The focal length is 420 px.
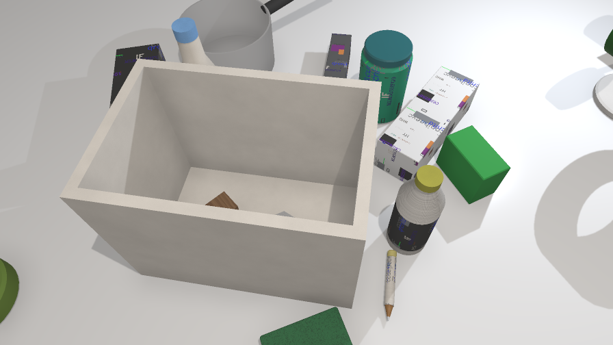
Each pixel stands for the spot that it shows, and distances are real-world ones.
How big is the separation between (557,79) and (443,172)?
31.9 cm

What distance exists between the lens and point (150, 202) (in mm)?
402

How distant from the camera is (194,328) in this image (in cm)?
54.9

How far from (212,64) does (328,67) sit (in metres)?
0.232

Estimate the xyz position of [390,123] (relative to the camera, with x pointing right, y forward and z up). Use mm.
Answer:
(147, 729, 86)

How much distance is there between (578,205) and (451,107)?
0.238m

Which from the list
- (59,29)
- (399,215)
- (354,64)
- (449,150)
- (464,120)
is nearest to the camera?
(399,215)

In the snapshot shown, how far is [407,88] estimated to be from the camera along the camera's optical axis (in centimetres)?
77.4

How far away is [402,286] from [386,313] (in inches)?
1.84

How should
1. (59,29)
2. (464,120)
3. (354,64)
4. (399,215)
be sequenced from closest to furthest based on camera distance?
(399,215) < (464,120) < (354,64) < (59,29)

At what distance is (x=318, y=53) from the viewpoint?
2.738 feet

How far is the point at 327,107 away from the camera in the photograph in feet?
1.680

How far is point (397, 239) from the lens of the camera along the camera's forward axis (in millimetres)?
568

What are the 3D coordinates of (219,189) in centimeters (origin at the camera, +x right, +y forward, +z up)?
(-13.9, 66.2, -2.8)

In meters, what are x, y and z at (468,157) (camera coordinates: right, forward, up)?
(0.233, 0.598, 0.021)

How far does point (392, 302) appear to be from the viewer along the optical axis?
0.547m

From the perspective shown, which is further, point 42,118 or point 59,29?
point 59,29

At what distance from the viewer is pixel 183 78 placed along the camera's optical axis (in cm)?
51.3

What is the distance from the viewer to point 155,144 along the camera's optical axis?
0.561 m

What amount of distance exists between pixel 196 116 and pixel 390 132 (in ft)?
0.942

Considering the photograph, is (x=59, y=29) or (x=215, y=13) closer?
(x=215, y=13)

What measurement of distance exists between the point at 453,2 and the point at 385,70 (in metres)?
0.414

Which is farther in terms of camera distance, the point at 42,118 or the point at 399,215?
the point at 42,118
